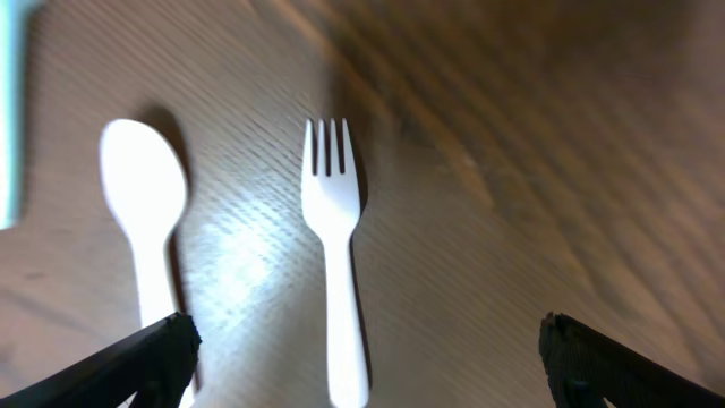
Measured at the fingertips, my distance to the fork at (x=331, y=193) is 8 cm.
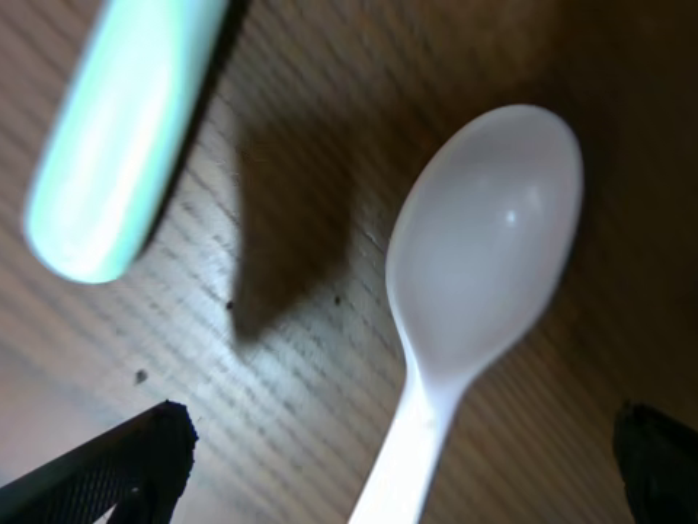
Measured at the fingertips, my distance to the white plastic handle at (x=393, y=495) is 4 cm.
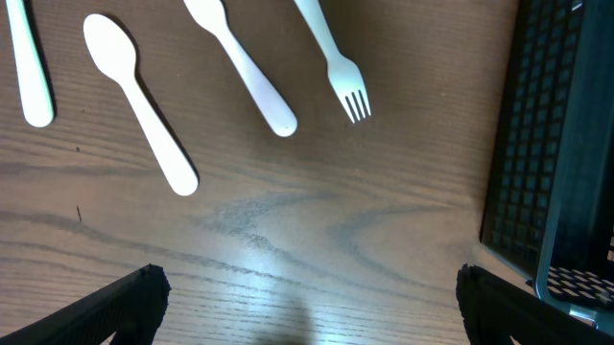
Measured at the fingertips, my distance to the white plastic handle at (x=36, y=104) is 29 cm.
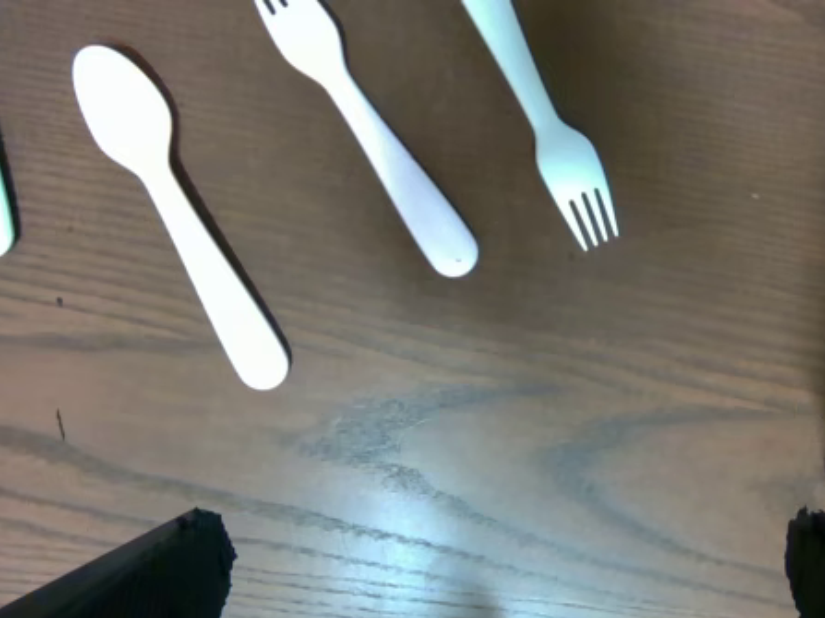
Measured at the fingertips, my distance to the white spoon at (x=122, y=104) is 27 cm.
